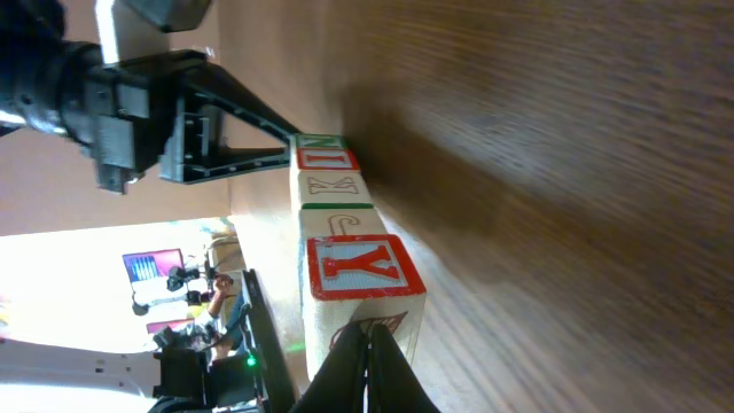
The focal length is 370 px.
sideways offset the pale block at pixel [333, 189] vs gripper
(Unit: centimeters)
Just about 1.3 cm left.

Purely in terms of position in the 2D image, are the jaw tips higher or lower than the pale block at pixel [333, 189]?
The jaw tips are lower in the 2D image.

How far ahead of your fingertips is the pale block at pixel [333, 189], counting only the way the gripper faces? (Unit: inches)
Around 2.8 in forward.

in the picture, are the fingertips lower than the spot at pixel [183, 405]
No.

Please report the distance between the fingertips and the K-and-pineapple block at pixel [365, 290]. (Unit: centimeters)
1.4 cm.

